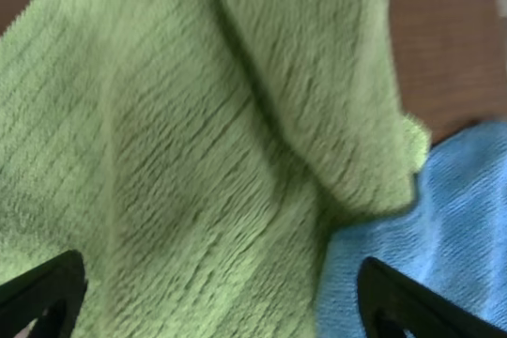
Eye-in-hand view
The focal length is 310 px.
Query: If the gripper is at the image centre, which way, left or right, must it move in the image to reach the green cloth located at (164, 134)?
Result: Left
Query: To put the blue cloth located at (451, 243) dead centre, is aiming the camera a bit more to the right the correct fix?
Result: Yes
